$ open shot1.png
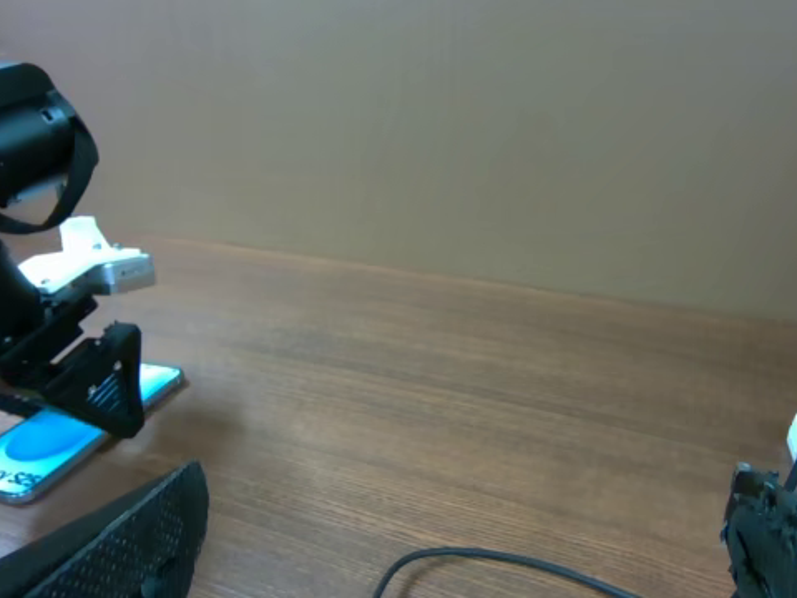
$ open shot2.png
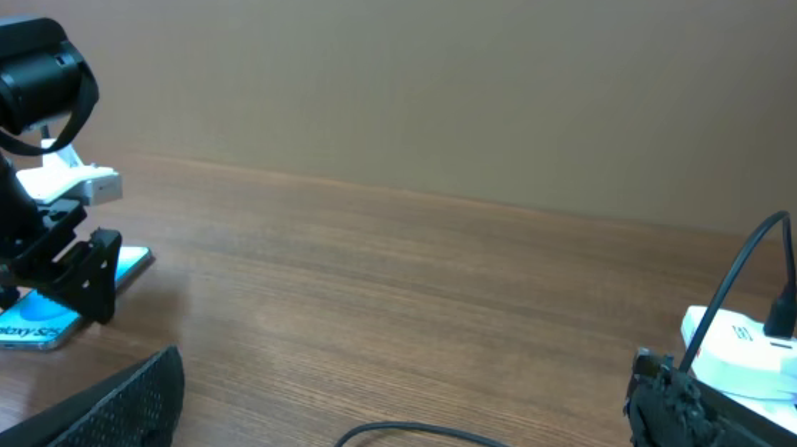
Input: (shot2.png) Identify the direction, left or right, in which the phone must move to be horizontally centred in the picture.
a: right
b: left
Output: a
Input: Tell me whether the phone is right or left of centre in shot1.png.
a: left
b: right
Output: a
